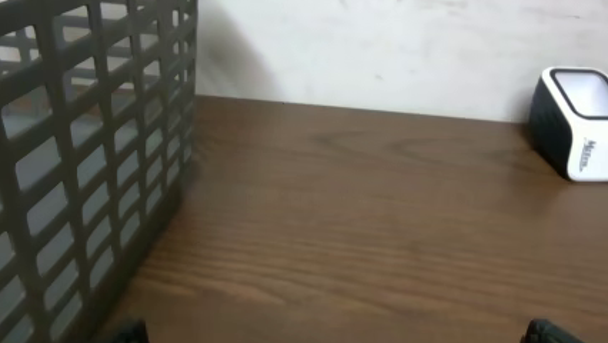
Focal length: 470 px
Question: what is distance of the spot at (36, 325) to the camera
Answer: About 21.8 cm from the camera.

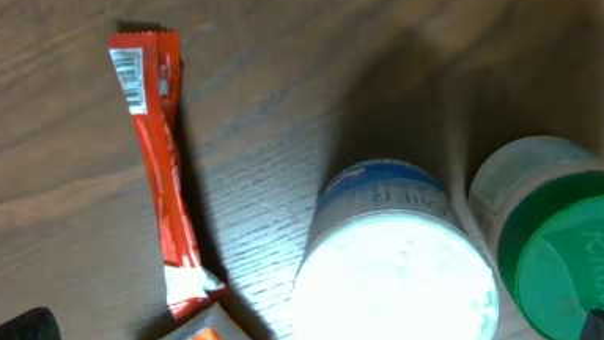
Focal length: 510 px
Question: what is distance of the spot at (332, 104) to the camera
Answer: About 25.7 cm from the camera.

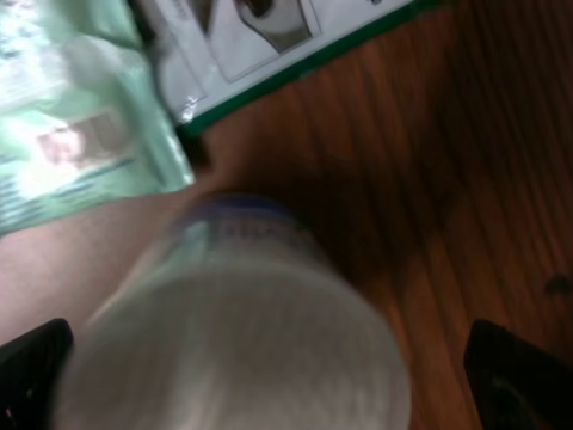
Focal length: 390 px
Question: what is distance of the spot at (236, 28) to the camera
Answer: About 13.0 cm from the camera.

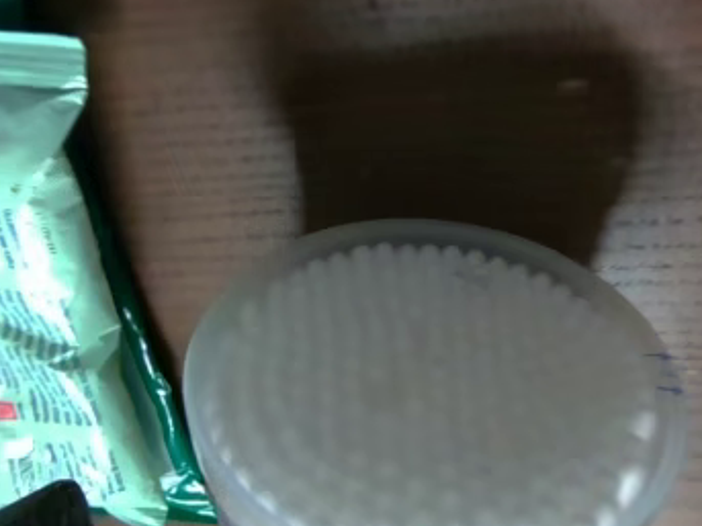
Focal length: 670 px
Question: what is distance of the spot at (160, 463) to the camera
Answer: About 18.6 cm from the camera.

